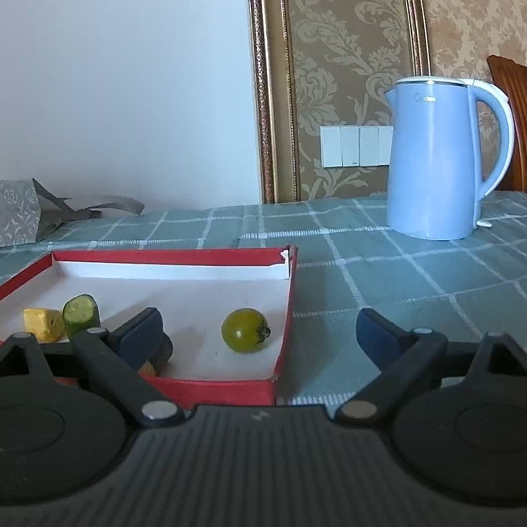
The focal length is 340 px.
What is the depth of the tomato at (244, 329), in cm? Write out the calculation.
Actual size ≈ 3.5 cm
Endpoints: (236, 309), (254, 352)
Apparent size = √((254 - 236)² + (352 - 309)²) = 47 px
Distance from the camera = focal length · actual size / apparent size = 340 · 3.5 / 47 = 25.3 cm
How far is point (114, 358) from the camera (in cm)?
7.5
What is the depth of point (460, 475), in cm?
3.5
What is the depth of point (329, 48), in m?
0.647
